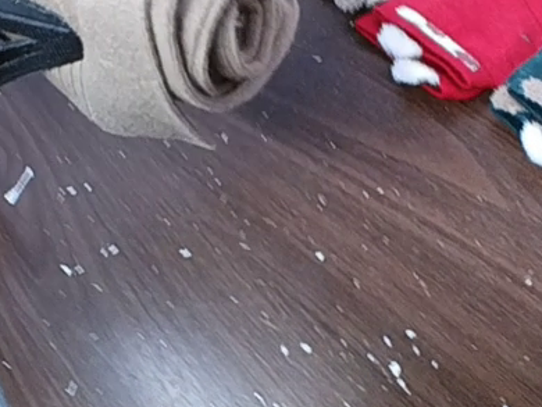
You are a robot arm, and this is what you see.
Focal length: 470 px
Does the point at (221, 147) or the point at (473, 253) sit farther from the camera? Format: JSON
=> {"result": "point at (221, 147)"}
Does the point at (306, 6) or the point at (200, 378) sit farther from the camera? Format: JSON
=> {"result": "point at (306, 6)"}
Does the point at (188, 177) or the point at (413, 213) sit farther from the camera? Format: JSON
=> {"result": "point at (188, 177)"}
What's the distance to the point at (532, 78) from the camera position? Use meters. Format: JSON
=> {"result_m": 0.189}
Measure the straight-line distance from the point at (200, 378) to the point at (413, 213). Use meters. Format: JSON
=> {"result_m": 0.124}
